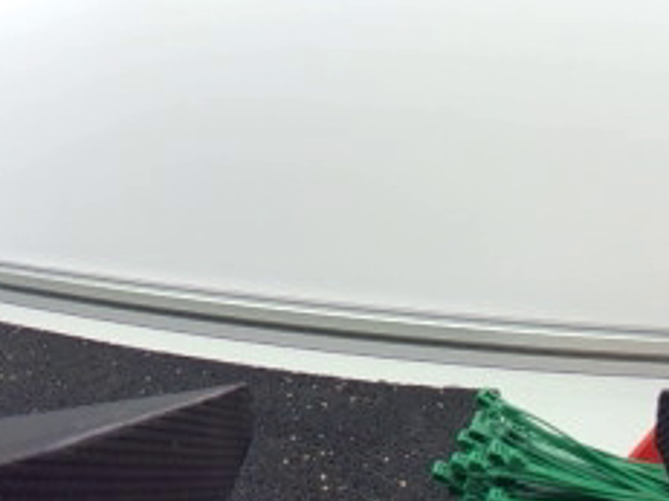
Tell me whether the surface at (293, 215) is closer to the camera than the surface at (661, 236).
no
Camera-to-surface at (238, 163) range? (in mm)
About 661 millimetres.
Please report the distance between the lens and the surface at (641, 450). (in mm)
It's roughly 289 millimetres from the lens.
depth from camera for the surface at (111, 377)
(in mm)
520 millimetres, roughly.
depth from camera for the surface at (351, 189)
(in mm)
638 millimetres or so.
